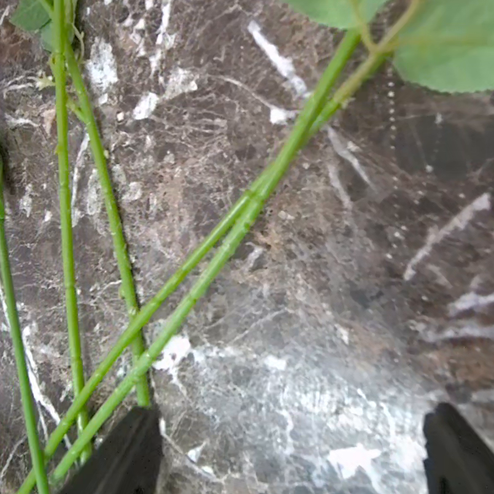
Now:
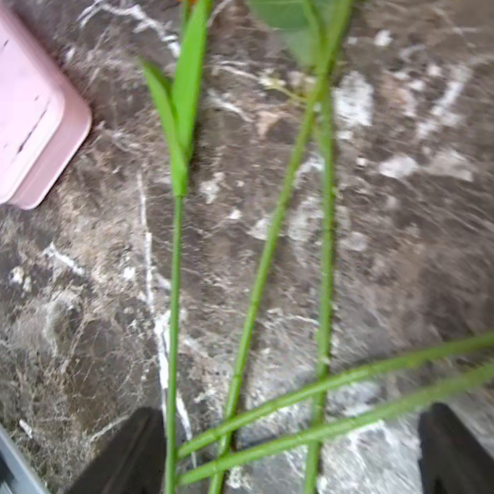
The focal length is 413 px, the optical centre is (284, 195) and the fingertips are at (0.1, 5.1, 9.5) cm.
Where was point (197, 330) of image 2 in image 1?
[47, 336]
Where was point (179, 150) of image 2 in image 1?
out of view
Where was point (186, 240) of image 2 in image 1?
[21, 258]
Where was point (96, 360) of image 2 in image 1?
out of view
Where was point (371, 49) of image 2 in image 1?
[102, 10]
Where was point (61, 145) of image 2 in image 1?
out of view
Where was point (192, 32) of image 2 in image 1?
out of view
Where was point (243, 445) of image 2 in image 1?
[100, 419]
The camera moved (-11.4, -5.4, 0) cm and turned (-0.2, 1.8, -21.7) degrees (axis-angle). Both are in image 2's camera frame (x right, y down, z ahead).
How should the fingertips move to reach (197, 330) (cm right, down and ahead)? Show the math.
In image 1: (47, 336)
Lens distortion: small
Without the rotation = (47, 336) rotated by (0.2, -1.8, 21.7) degrees = (-6, 235)
Parallax in x = -6 - 197 = -203 px
Pixels from centre = -6 - 284 = -290 px
Depth = (focal length × move right - pixels from centre × move ahead) / parallax = (413 × (-11.4) - (-290) × 0) / (-203) = (-4708.2 - 0) / (-203) = -4708.2 / (-203) = 23.2 cm
Right of the camera ≈ -4.9 cm
Down from the camera ≈ 7.1 cm
Offset = (right, down, depth) - fingertips = (-4.9, 7.1, 23.2) - (0.1, 5.1, 9.5) = (-5.0, 2.0, 13.7) cm
Between the fingers? no
